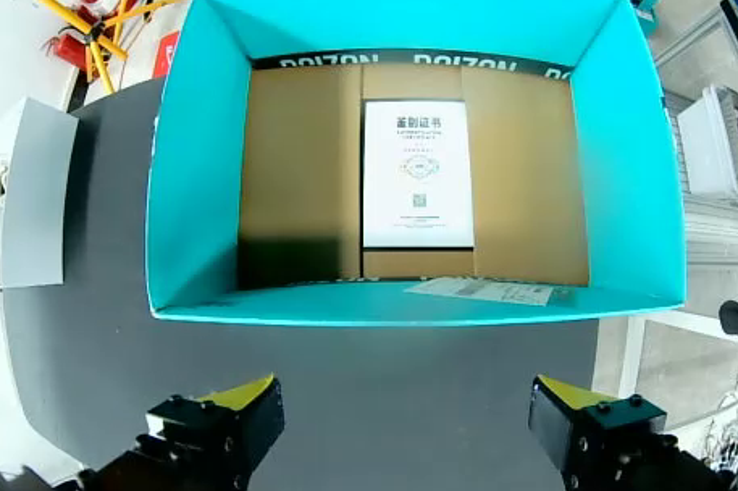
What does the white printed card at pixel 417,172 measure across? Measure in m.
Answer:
~0.112m
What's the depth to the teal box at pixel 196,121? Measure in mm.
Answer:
~240mm
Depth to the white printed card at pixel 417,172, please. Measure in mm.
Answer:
~348mm
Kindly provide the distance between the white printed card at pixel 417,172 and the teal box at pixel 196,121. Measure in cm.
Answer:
~22.7cm
